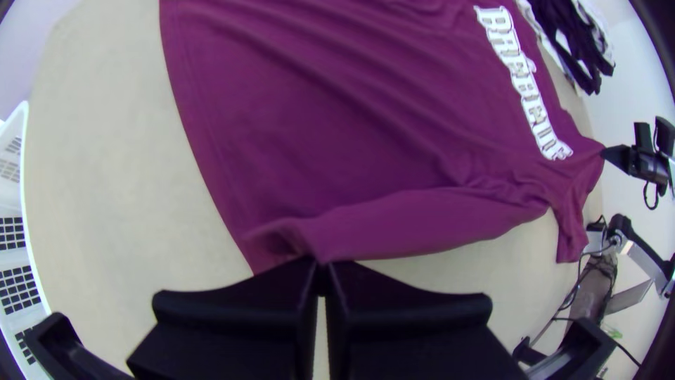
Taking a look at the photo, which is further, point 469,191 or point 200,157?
point 469,191

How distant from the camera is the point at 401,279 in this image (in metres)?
0.193

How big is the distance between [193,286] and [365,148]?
177 millimetres

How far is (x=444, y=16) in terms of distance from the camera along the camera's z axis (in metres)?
0.208

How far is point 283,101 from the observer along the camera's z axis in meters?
0.179

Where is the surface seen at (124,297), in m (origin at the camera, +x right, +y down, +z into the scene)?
(-0.175, 0.091, 0.148)

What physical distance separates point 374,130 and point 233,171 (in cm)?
11.5

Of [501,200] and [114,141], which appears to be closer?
[114,141]

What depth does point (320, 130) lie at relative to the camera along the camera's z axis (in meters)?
0.184

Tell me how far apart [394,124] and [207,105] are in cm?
15.2

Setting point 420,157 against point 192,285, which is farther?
point 420,157

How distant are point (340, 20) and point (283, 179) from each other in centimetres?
16.0

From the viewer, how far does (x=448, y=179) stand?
0.198 meters

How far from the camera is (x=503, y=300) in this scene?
221 millimetres

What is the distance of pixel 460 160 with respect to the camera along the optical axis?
0.664 feet

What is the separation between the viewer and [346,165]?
0.187 metres

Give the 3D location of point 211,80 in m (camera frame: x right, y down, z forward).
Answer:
(-0.089, -0.093, 0.169)

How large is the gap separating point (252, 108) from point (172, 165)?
7.7cm

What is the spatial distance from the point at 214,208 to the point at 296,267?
0.113m

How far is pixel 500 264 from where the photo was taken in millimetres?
219

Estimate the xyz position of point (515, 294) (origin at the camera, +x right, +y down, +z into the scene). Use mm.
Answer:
(261, 134, 226)
